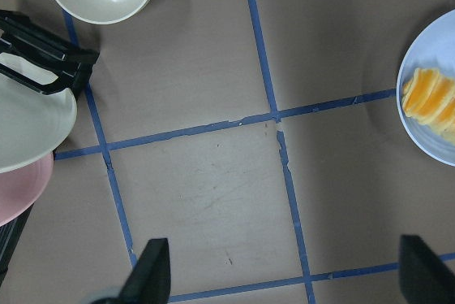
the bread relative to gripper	20.5 cm right / 3.3 cm up / 28.3 cm forward
